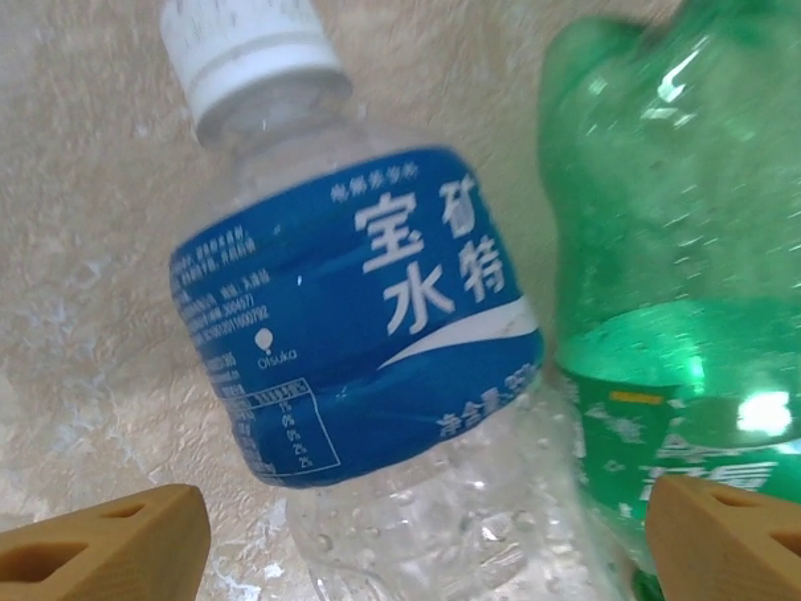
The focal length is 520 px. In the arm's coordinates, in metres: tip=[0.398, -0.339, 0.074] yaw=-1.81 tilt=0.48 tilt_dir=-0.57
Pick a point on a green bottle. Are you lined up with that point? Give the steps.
Green bottle: pixel (689, 265)
Going straight down, the gripper lands at: (392, 436)
Error right in the image: about 0.050 m
Error up in the image: about 0.044 m
Image right, in the arm's axes = (cos(yaw), sin(yaw)) = (cos(-1.81), sin(-1.81)) = (-0.237, -0.972)
Image up, in the arm's axes = (-sin(yaw), cos(yaw)) = (0.972, -0.237)
Move = error right * image right + error up * image up = 0.050 * (-0.237, -0.972) + 0.044 * (0.972, -0.237) = (0.031, -0.059) m
New position = tip + move = (0.398, -0.339) + (0.031, -0.059) = (0.429, -0.398) m
Distance to move = sqrt(0.031^2 + (-0.059)^2) = 0.067 m
Lined up (within 0.02 m)? 0.067 >= 0.02, so no
